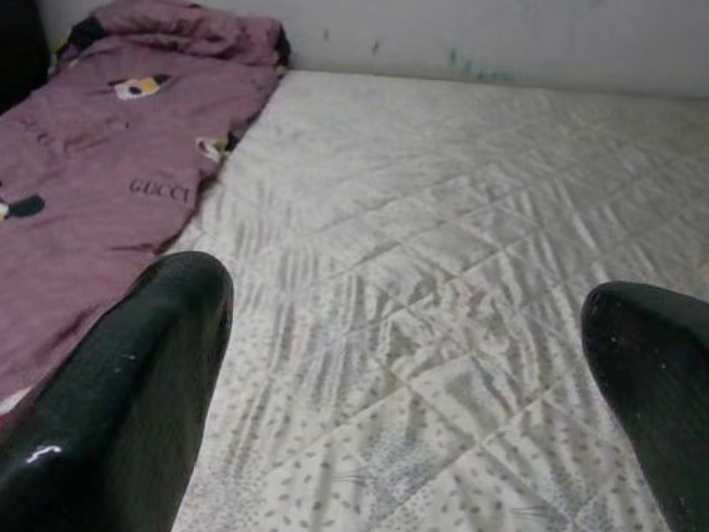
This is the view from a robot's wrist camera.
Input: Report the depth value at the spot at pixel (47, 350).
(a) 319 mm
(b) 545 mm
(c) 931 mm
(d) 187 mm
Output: b
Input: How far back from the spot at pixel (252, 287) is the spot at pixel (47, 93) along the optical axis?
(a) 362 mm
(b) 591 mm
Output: a
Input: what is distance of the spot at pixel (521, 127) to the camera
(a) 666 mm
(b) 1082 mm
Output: b
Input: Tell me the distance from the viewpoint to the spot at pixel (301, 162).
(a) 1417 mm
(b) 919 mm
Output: b
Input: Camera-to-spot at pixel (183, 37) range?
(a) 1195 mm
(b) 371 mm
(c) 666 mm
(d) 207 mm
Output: a
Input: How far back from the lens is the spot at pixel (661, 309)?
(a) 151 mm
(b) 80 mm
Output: b
